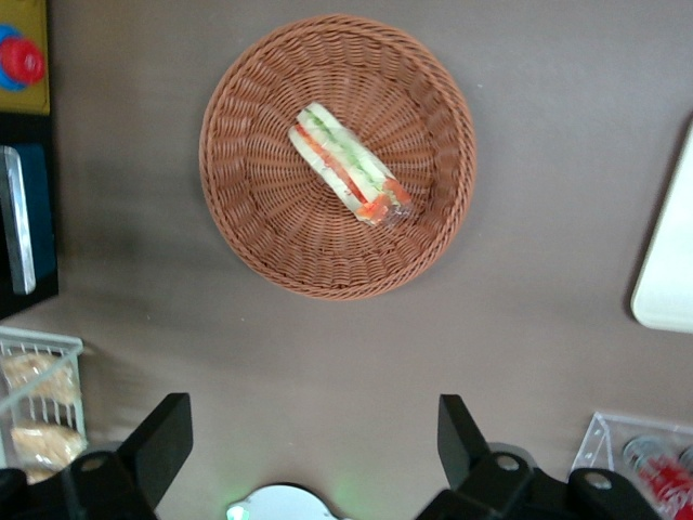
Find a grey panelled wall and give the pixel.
not in frame
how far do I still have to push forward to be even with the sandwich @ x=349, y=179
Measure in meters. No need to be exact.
0.24
